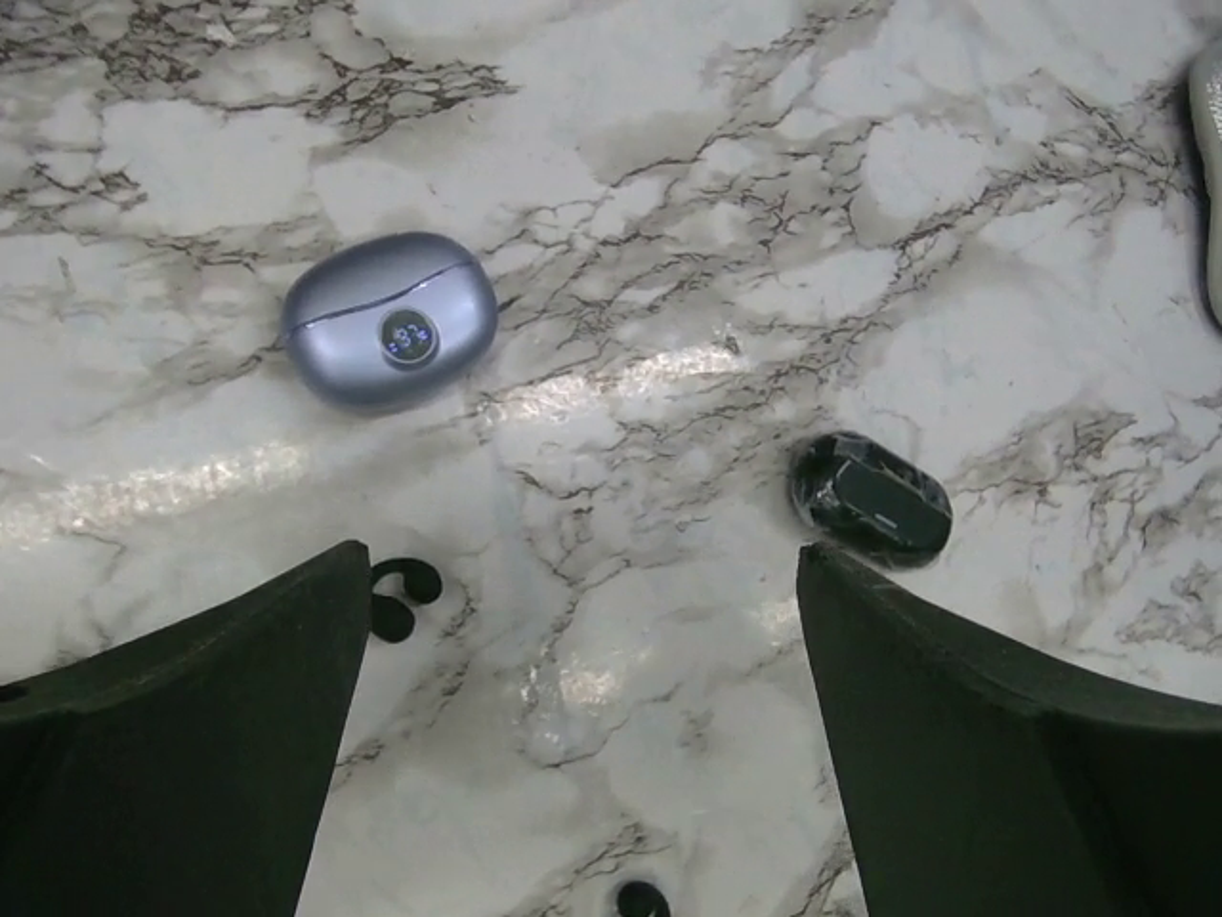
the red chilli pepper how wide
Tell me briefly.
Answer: I can't spot any red chilli pepper.
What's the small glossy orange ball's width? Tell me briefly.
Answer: The camera can't see the small glossy orange ball from here.
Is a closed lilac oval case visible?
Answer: yep
